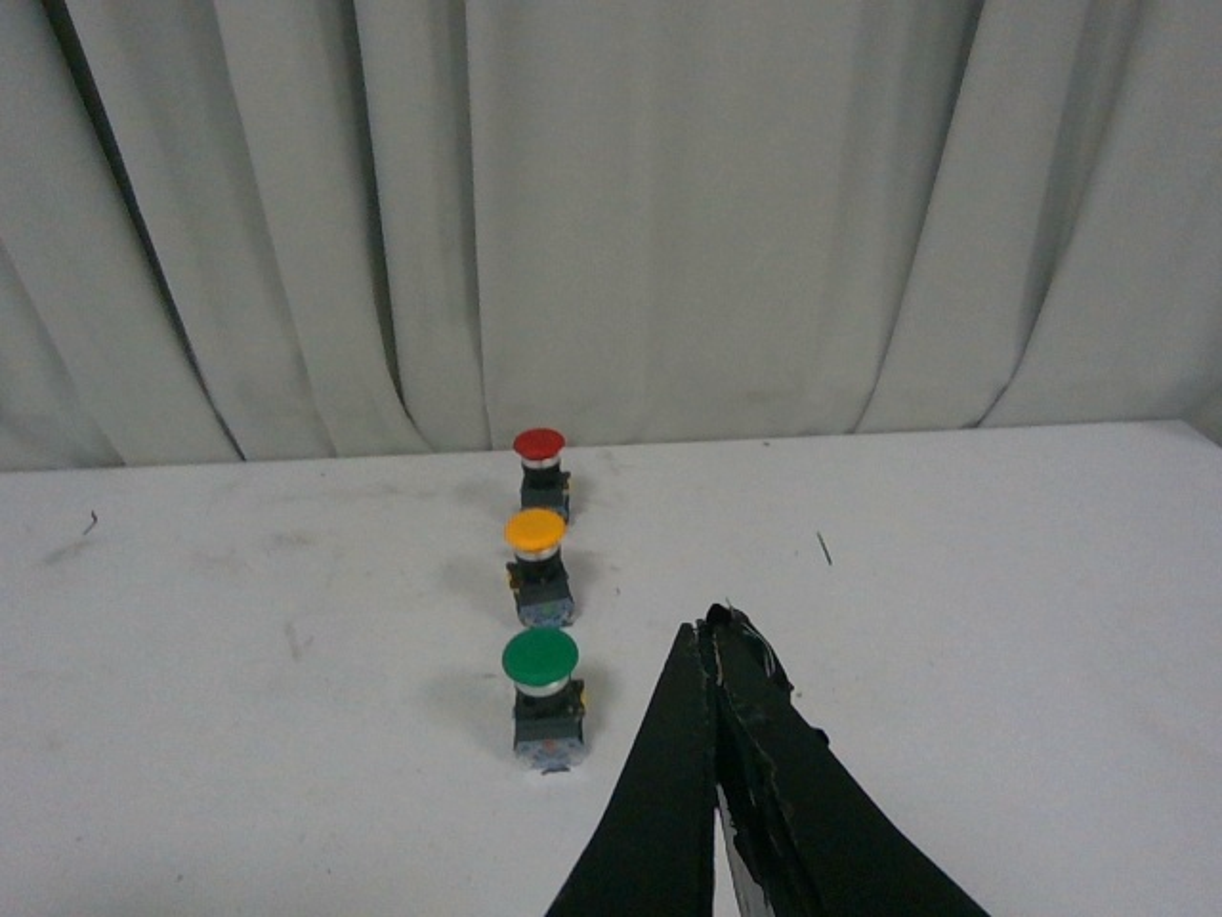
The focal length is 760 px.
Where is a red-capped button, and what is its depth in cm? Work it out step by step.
Pixel: (541, 444)
Opposite edges: (514, 445), (564, 445)
Apparent size = 564 - 514 = 50 px
Real size: about 3.7 cm
Depth = focal length * real size / apparent size = 760 * 3.7 / 50 = 56.2 cm
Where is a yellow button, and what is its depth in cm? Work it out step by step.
Pixel: (537, 530)
Opposite edges: (505, 531), (564, 531)
Apparent size = 564 - 505 = 59 px
Real size: about 3.7 cm
Depth = focal length * real size / apparent size = 760 * 3.7 / 59 = 47.7 cm
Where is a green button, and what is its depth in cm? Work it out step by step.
Pixel: (541, 658)
Opposite edges: (503, 658), (577, 658)
Apparent size = 577 - 503 = 74 px
Real size: about 3.8 cm
Depth = focal length * real size / apparent size = 760 * 3.8 / 74 = 39.0 cm
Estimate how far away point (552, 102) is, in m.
0.521
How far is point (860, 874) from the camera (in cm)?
6.1
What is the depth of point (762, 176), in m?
0.556
